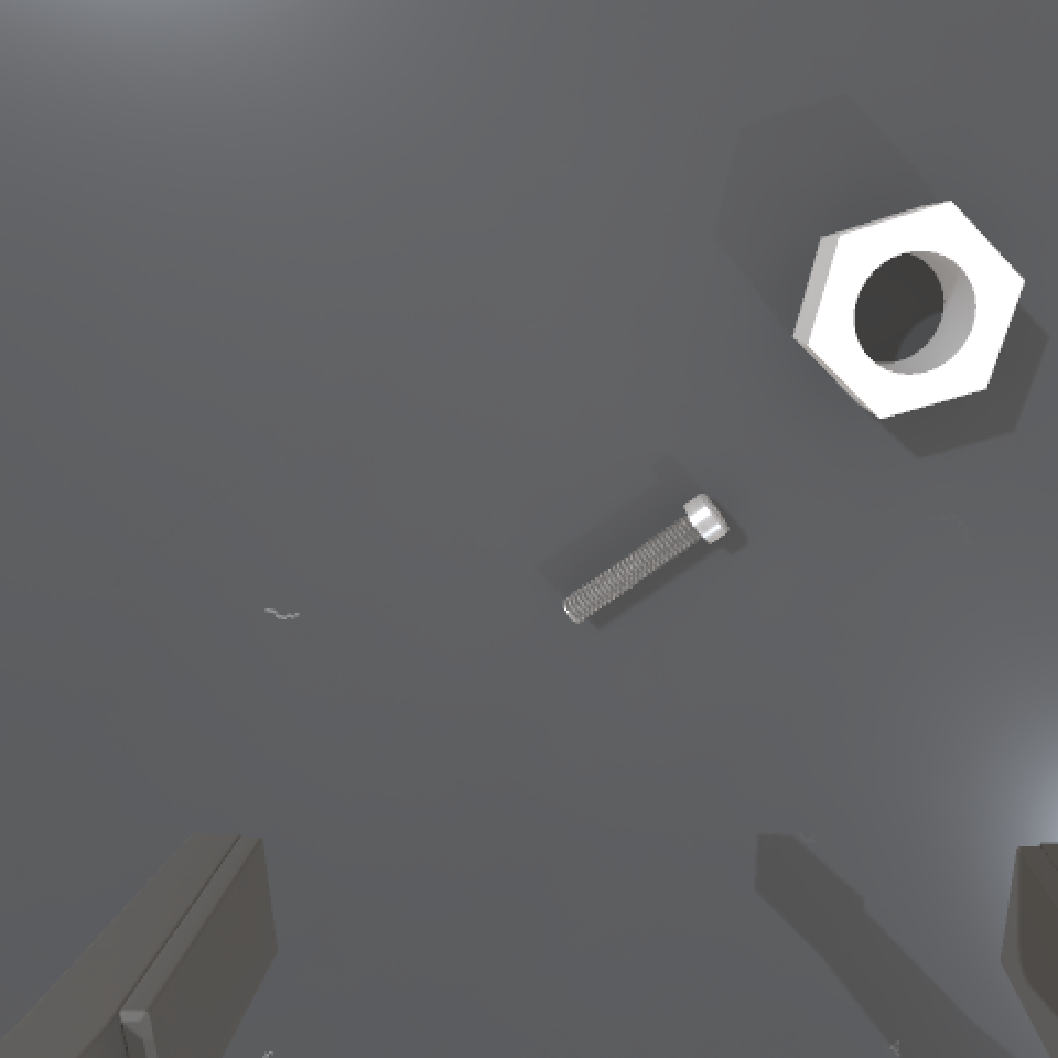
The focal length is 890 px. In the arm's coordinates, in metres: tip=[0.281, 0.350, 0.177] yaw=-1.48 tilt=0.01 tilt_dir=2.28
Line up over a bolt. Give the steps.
Bolt: pixel (649, 558)
Where the gripper would land: (641, 577)
Offset right in the image ≈ 0.001 m
Offset up in the image ≈ 0.005 m
Image right, in the arm's axes = (cos(yaw), sin(yaw)) = (cos(-1.48), sin(-1.48)) = (0.091, -0.996)
Image up, in the arm's axes = (-sin(yaw), cos(yaw)) = (0.996, 0.091)
Move = offset right × image right + offset up × image up = 0.001 × (0.091, -0.996) + 0.005 × (0.996, 0.091) = (0.005, -0.001) m
New position = tip + move = (0.281, 0.350) + (0.005, -0.001) = (0.286, 0.349) m
Distance to move = √(0.005² + (-0.001)²) = 0.005 m
Lined up already (within 0.02 m)? 0.005 < 0.02, so yes
